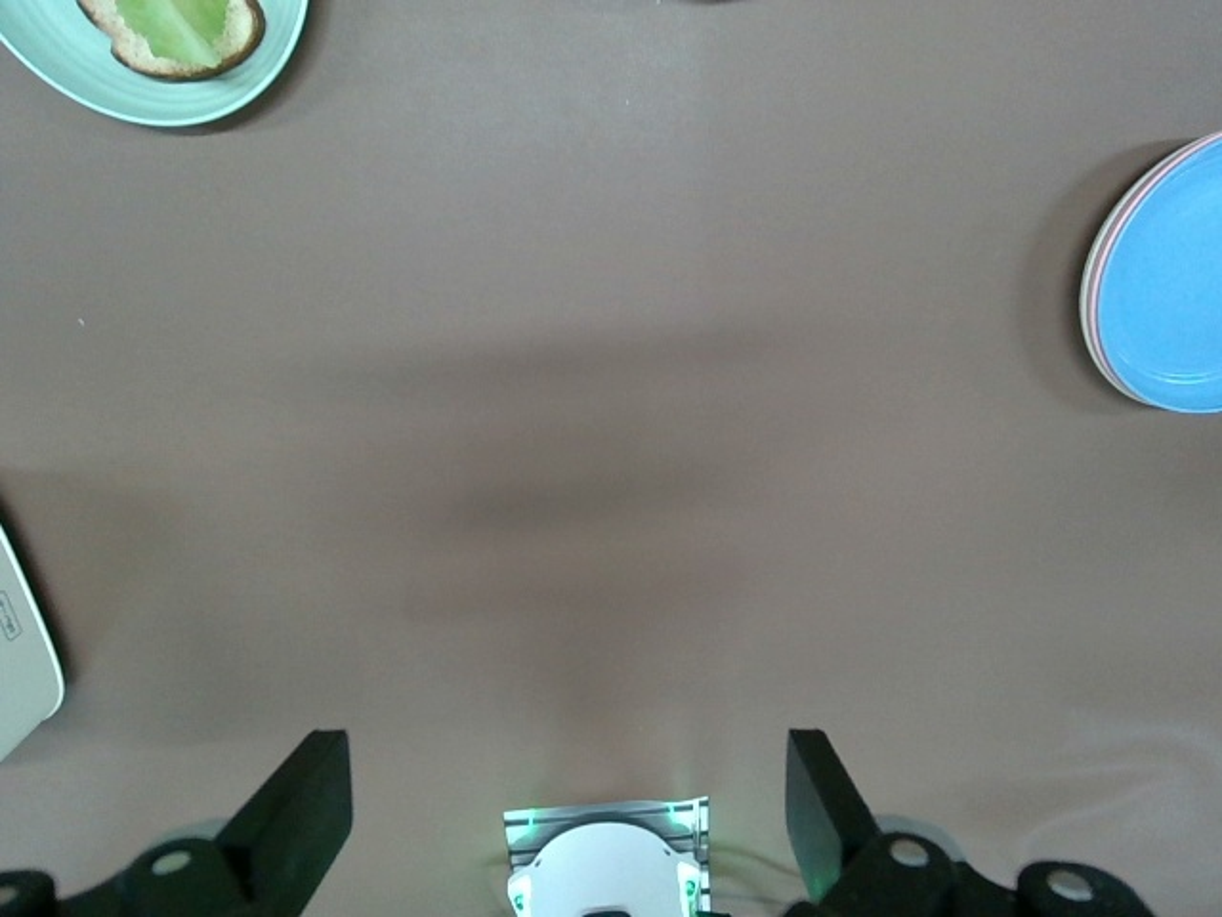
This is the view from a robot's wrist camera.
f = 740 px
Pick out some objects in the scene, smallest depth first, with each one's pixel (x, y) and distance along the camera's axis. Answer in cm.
- mint green plate: [56, 41], 43.9 cm
- blue plate: [1156, 308], 54.5 cm
- white plastic device: [31, 673], 57.7 cm

